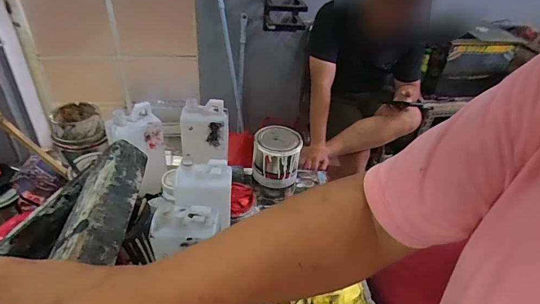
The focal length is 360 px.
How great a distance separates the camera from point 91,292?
221 millimetres

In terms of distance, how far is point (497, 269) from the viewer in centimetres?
25.1

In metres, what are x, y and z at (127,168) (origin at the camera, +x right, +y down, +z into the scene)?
(-0.140, 0.017, 0.362)

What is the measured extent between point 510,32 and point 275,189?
2126mm

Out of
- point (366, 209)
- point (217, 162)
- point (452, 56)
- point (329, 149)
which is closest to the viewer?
point (366, 209)

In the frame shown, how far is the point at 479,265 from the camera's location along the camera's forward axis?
27.0 cm

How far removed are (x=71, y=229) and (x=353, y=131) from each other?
140.6cm

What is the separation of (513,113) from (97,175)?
0.347m

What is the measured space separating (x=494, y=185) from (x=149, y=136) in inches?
24.52

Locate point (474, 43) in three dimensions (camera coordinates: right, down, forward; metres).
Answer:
(1.148, -0.609, 2.032)

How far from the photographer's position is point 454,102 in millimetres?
2077

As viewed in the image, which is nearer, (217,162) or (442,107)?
(217,162)

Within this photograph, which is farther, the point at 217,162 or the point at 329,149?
the point at 329,149

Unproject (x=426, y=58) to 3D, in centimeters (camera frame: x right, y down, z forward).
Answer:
(85.8, -51.4, 199.0)

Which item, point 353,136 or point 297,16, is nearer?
point 353,136

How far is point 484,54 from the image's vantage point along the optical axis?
80.01 inches

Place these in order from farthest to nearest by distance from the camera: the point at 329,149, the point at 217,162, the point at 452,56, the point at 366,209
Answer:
the point at 452,56, the point at 329,149, the point at 217,162, the point at 366,209

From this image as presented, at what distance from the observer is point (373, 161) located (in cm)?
230.4

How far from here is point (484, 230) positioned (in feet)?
0.907

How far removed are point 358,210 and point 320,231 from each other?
0.042 metres

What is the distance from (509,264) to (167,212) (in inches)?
16.20

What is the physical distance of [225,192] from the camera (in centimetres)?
60.2

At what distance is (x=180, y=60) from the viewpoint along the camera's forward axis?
7.164ft
